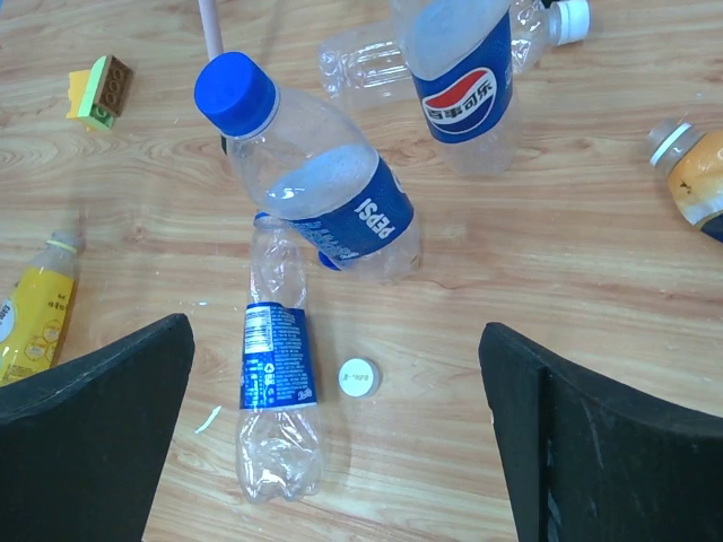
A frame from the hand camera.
- If the blue cap at pixel [236, 95] and the white cap at pixel [359, 377] traded places, would the white cap at pixel [359, 377] then be on the left or right of the blue cap at pixel [236, 95] in the photo?
a. right b. left
- b
- Suppose the frame were flipped horizontally; would the blue cap at pixel [236, 95] then be leftward of the yellow bottle at pixel [20, 339]?
a. no b. yes
- b
- Suppose the image were accidentally flipped top-to-bottom. On which side of centre would the yellow bottle at pixel [20, 339] then be, right or left?
a. left b. right
- a
- Were the two exactly the same model, which would appear bigger in this gripper's view, the yellow bottle at pixel [20, 339] or the blue cap at pixel [236, 95]?
a. the blue cap b. the yellow bottle
- a
